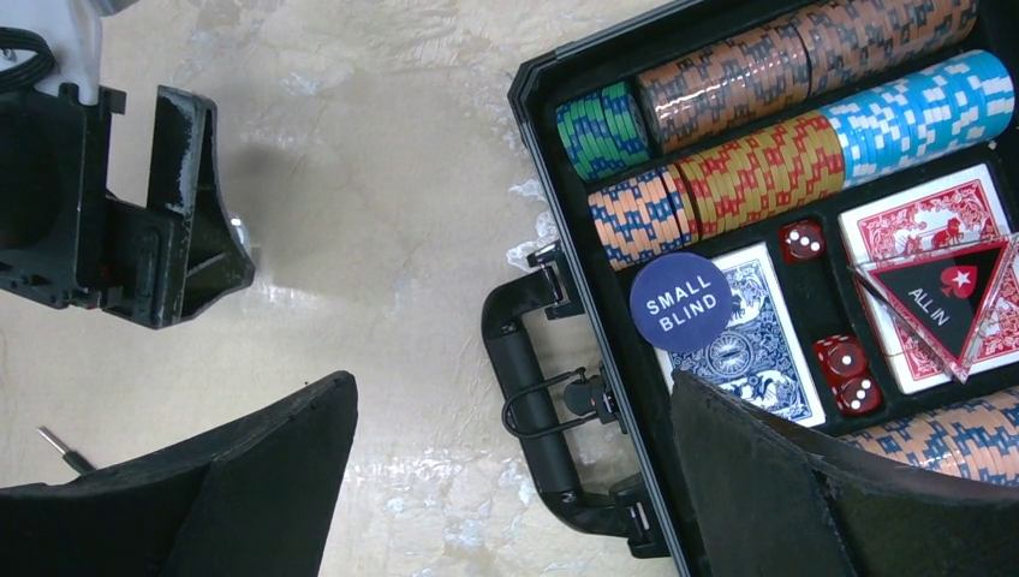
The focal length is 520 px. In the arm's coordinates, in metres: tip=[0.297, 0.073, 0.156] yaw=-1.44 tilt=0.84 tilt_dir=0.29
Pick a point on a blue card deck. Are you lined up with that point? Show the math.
Blue card deck: pixel (751, 361)
Where the gripper would land if it went straight down: (560, 347)
Error right in the picture ≈ 0.093 m
Error up in the picture ≈ -0.004 m
Picture right, in the arm's axes = (cos(yaw), sin(yaw)) = (cos(-1.44), sin(-1.44)) = (0.130, -0.991)
Picture up, in the arm's axes = (-sin(yaw), cos(yaw)) = (0.991, 0.130)
Move = error right * picture right + error up * picture up = 0.093 * (0.130, -0.991) + (-0.004) * (0.991, 0.130) = (0.008, -0.093) m
Goal = tip + move = (0.297, 0.073) + (0.008, -0.093) = (0.305, -0.020) m
Length of the move = sqrt(0.008^2 + (-0.093)^2) = 0.093 m
Lined up (within 0.02 m)? 0.093 >= 0.02, so no
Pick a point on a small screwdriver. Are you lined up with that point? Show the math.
Small screwdriver: pixel (72, 457)
Where the gripper would land if it went straight down: (560, 347)
Error right in the picture ≈ -0.320 m
Error up in the picture ≈ -0.078 m
Picture right, in the arm's axes = (cos(yaw), sin(yaw)) = (cos(-1.44), sin(-1.44)) = (0.130, -0.991)
Picture up, in the arm's axes = (-sin(yaw), cos(yaw)) = (0.991, 0.130)
Move = error right * picture right + error up * picture up = -0.320 * (0.130, -0.991) + (-0.078) * (0.991, 0.130) = (-0.119, 0.307) m
Goal = tip + move = (0.297, 0.073) + (-0.119, 0.307) = (0.178, 0.380) m
Length of the move = sqrt((-0.119)^2 + 0.307^2) = 0.329 m
Lined up (within 0.02 m)? 0.329 >= 0.02, so no
